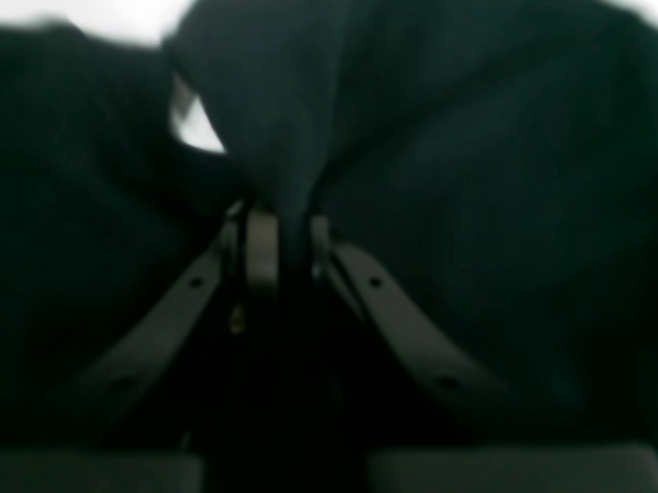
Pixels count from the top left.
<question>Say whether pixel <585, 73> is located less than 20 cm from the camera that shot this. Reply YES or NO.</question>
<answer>YES.</answer>
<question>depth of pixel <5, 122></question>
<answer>12.1 cm, roughly.</answer>
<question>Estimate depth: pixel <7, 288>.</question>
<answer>11.7 cm.</answer>
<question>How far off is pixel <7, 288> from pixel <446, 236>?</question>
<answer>Straight line: 15.6 cm.</answer>
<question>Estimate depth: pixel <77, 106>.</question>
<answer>It's roughly 12.6 cm from the lens.</answer>
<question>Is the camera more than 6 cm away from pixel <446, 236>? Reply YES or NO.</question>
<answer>YES.</answer>
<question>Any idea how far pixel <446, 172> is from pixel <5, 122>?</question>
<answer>They're about 16.0 cm apart.</answer>
